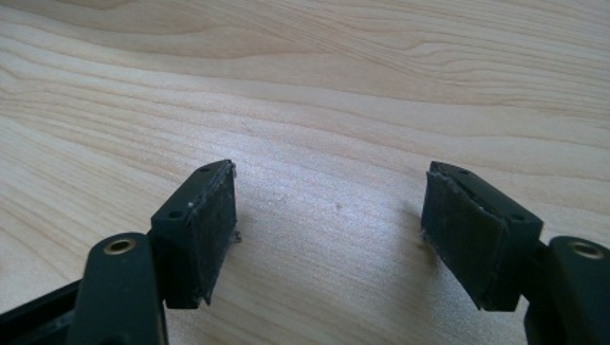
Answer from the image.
1. what depth is the spot at pixel [543, 19] at
Report lengths in centimetres. Roughly is fine. Digits only.
16
2. How far is the spot at pixel [269, 243] located from the spot at pixel [42, 229]? Report lengths in centimetres. Roughly is fine. Digits only.
8
3. From this vantage point, how far off is the spot at pixel [245, 122]? Report lengths in centimetres. Roughly is fine. Digits only.
13
4. Which is farther out, the spot at pixel [269, 243] or the spot at pixel [200, 65]?
spot at pixel [200, 65]
5. i need the depth for the spot at pixel [377, 75]
Report lengths in centimetres. Roughly is fine. Digits only.
14
6. What's the as-the-crow-flies distance from the spot at pixel [200, 65] to the spot at pixel [543, 19]? Report lengths in centimetres. Roughly is fine. Digits only.
17
